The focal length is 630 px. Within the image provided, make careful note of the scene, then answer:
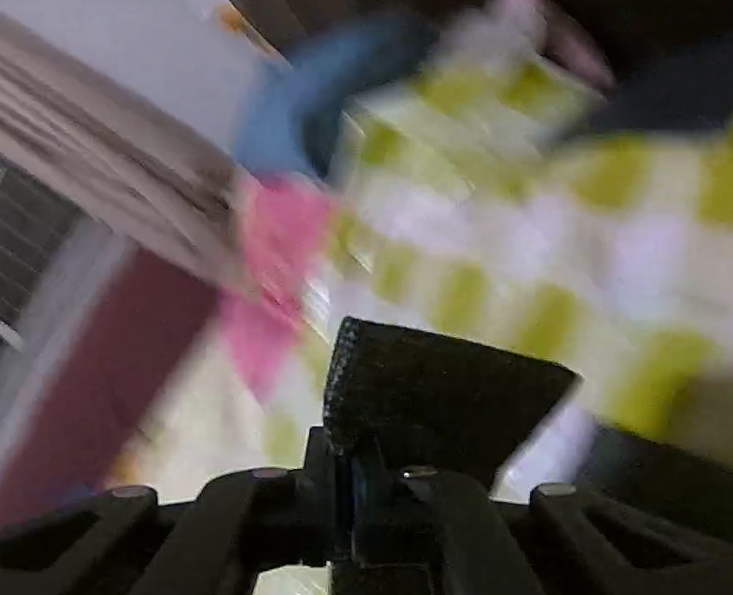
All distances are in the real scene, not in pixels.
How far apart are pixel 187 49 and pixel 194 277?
864mm

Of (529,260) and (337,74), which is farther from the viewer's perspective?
(337,74)

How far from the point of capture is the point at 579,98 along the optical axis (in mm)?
558

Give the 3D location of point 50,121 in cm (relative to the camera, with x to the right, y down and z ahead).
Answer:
(-112.6, -63.0, 204.8)

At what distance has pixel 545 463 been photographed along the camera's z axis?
1.048 feet

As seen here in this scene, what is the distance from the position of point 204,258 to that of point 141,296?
0.276 meters

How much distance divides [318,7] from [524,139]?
2.046 ft

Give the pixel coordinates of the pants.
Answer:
(430, 393)

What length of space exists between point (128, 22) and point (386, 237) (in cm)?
203.7

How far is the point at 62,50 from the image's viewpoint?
2146 millimetres

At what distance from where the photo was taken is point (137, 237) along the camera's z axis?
7.115 feet

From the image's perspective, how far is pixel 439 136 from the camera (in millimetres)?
602

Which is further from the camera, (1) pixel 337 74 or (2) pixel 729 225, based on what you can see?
(1) pixel 337 74

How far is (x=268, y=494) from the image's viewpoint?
0.304 feet

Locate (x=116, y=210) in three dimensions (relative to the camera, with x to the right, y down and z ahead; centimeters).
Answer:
(-88.5, -30.9, 215.1)

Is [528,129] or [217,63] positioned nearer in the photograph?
[528,129]

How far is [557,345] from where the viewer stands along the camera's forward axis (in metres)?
0.361

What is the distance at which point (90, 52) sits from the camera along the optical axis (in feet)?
7.096
